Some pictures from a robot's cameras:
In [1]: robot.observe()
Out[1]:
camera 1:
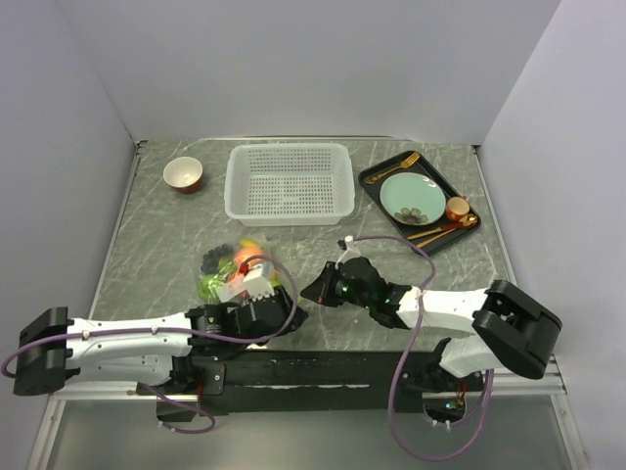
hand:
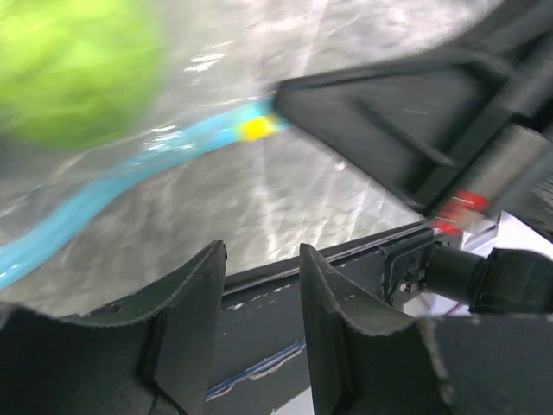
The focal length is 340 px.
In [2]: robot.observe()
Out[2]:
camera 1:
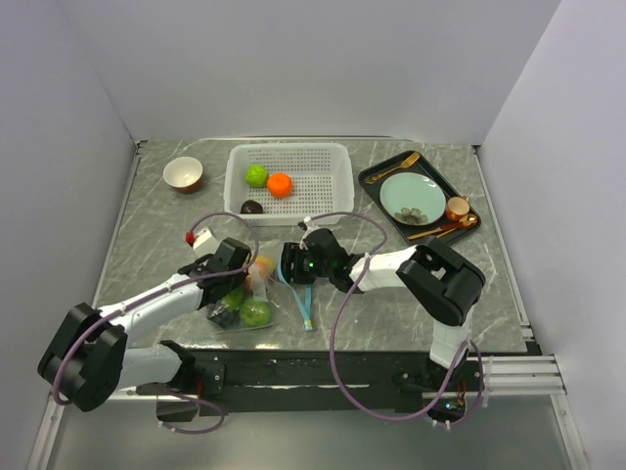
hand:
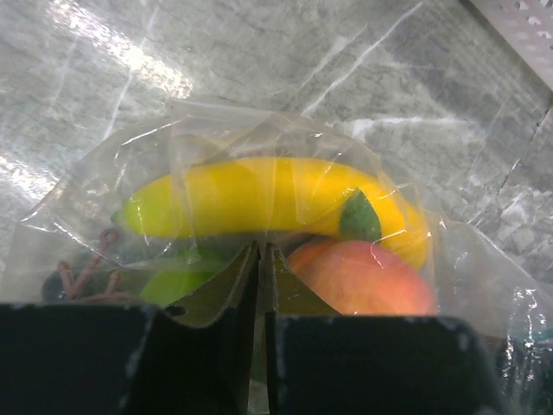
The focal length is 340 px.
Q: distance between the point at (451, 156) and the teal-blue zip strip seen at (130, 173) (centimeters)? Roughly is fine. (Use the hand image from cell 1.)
15
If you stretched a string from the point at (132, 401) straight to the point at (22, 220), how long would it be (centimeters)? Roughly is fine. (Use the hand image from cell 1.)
13
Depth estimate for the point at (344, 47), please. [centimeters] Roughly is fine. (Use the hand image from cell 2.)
17
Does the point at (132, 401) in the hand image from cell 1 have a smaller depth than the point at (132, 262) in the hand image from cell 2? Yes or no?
Yes
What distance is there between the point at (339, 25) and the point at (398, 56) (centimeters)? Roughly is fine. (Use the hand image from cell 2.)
4
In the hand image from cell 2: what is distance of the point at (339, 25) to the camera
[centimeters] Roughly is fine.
17
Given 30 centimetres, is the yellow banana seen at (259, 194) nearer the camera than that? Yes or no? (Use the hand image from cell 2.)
Yes
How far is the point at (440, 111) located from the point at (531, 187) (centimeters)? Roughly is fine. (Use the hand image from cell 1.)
5
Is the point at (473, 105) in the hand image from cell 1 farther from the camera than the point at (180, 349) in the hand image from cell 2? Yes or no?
Yes
